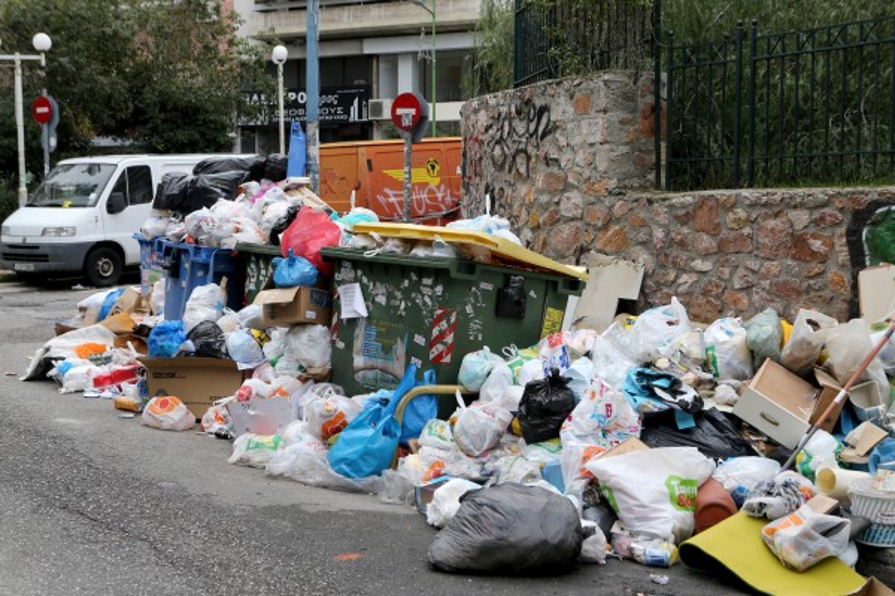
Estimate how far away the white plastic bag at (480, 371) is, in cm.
691.0
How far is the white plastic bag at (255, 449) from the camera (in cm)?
709.0
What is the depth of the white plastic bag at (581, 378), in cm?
652.3
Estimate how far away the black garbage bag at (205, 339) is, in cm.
857.0
